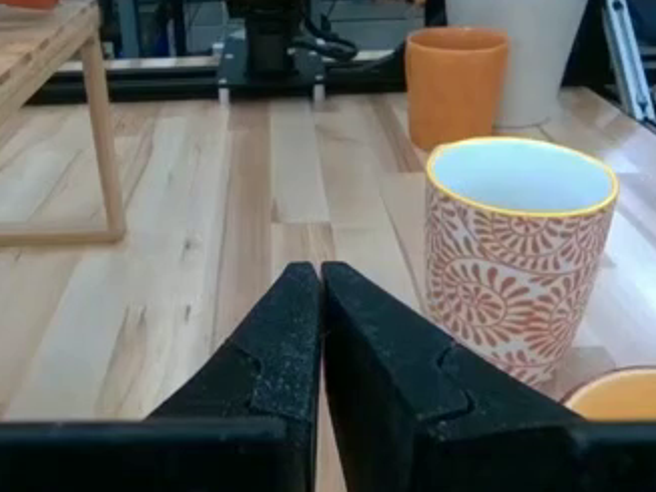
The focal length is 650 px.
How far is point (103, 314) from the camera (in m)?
0.415
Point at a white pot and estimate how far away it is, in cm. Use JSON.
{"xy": [534, 9], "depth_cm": 62.5}
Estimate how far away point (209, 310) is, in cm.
41.7
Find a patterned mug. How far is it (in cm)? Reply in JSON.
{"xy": [506, 189], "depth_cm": 35.3}
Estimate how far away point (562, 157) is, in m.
0.342
